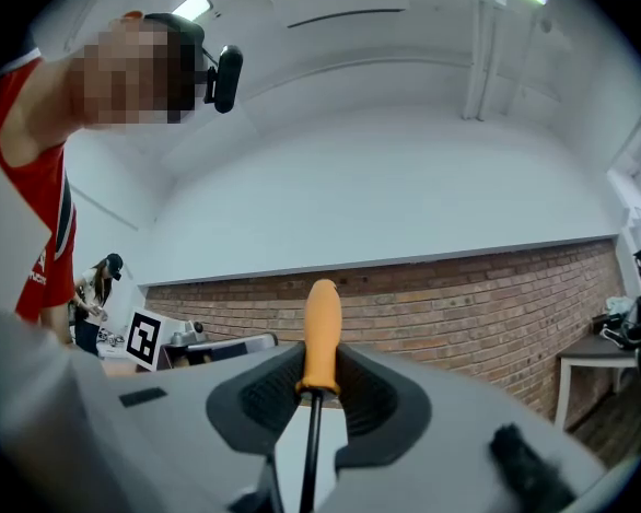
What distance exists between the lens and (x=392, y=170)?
958 mm

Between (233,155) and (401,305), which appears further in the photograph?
(233,155)

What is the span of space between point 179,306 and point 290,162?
5.243 ft

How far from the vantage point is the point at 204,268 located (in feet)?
3.500

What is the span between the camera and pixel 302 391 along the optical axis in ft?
0.280

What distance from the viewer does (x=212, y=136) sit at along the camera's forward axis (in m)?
1.578

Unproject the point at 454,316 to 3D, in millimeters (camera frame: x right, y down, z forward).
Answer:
(684, 300, 674)

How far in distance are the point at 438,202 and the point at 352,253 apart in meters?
0.572

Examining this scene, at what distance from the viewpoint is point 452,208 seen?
0.755m

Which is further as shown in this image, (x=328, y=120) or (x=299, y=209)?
(x=328, y=120)

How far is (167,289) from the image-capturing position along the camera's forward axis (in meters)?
1.333

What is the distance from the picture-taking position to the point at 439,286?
755 millimetres

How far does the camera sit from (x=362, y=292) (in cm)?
85.6

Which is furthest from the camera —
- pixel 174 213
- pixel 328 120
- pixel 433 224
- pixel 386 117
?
pixel 174 213

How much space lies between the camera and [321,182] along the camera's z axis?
1062 millimetres

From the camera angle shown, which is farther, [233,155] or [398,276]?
[233,155]

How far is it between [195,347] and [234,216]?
4.064 ft

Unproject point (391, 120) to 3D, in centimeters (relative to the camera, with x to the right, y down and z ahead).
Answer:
(63.4, -123.6, 120.0)

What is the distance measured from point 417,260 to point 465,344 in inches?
19.81

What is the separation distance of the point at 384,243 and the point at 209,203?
5.143ft

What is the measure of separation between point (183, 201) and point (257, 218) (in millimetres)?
1400

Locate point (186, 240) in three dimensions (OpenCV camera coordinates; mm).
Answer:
(-1238, -163, 1284)

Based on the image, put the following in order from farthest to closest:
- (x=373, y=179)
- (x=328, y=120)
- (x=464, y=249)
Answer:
(x=328, y=120), (x=373, y=179), (x=464, y=249)
